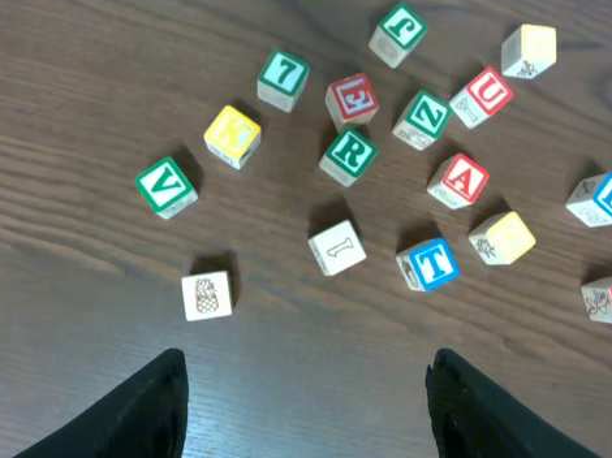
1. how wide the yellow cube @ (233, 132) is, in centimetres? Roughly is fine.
around 3 cm
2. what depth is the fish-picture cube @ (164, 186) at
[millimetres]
around 290 mm
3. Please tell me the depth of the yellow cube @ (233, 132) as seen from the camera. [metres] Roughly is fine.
around 0.30 m
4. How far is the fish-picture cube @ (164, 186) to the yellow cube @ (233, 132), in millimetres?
around 61 mm
